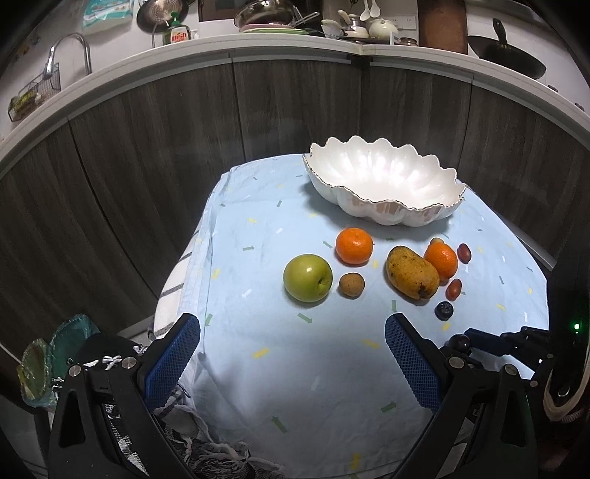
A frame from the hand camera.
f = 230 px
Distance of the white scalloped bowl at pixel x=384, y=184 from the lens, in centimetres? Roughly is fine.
That's 41 centimetres.
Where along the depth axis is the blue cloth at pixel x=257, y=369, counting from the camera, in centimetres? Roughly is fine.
Roughly 18 centimetres from the viewpoint.
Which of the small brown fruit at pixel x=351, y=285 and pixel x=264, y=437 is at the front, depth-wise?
Pixel x=264, y=437 is in front.
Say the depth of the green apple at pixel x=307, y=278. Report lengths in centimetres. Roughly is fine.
The green apple at pixel x=307, y=278 sits about 20 centimetres away.
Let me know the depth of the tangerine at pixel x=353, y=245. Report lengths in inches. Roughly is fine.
The depth is 10 inches.
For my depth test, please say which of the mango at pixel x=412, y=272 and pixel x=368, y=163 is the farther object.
I'd go with pixel x=368, y=163.
